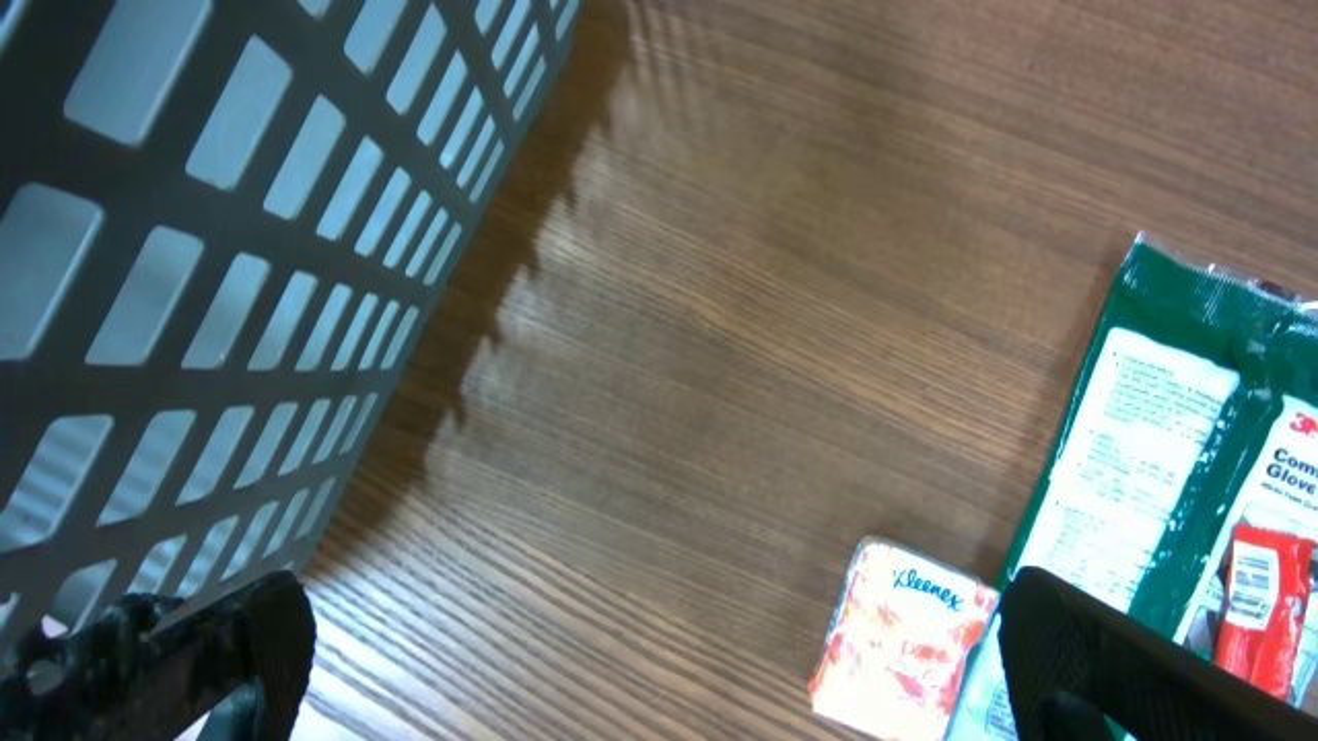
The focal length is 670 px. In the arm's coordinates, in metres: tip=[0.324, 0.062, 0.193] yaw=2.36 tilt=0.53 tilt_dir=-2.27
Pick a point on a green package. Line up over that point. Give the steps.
Green package: pixel (1183, 460)
Spot straight below the gripper: (680, 482)
Gap right in the picture: about 0.211 m
Gap up in the picture: about 0.013 m
Picture right, in the arm's axes = (cos(yaw), sin(yaw)) = (cos(2.36), sin(2.36)) = (-0.710, 0.704)
Picture up, in the arm's axes = (-sin(yaw), cos(yaw)) = (-0.704, -0.710)
Move = gap right * picture right + gap up * picture up = 0.211 * (-0.710, 0.704) + 0.013 * (-0.704, -0.710) = (-0.159, 0.139) m
Target = tip + move = (0.324, 0.062) + (-0.159, 0.139) = (0.165, 0.201) m
Length of the move = sqrt((-0.159)^2 + 0.139^2) = 0.211 m
Lined up already (within 0.02 m)? 0.211 >= 0.02, so no
